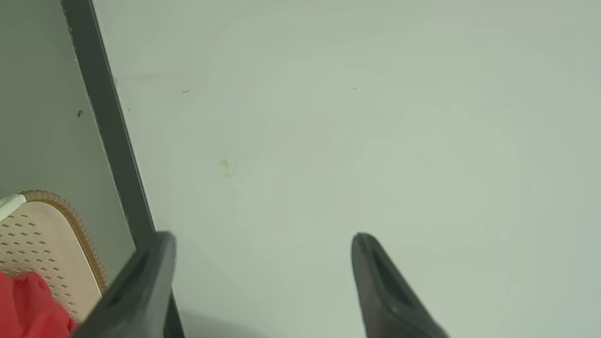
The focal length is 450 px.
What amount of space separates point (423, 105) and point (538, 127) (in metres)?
0.153

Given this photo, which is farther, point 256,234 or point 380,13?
point 256,234

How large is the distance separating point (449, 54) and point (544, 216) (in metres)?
0.273

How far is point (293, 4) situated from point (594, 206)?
50.2 cm

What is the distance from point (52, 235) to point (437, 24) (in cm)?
52.3

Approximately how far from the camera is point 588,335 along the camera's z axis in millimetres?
707

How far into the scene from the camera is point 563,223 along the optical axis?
2.169ft

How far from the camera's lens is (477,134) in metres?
0.640

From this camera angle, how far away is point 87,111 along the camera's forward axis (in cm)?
72.6

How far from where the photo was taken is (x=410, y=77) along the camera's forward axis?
62.9 centimetres

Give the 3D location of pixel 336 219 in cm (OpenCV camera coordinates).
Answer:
(5.6, 8.0, 70.0)

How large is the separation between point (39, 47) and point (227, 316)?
0.536m

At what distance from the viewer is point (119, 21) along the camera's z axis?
645 millimetres

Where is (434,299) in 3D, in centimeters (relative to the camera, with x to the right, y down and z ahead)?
(21.9, 21.4, 71.9)

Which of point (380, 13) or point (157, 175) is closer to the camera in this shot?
point (380, 13)

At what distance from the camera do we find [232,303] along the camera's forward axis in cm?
77.4

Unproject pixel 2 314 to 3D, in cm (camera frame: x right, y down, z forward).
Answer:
(-28.3, 13.6, 37.5)

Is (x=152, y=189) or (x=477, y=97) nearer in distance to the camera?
(x=477, y=97)

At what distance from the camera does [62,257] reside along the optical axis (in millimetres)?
429

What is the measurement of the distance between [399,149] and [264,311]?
1.199ft

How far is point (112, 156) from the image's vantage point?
71.1 cm
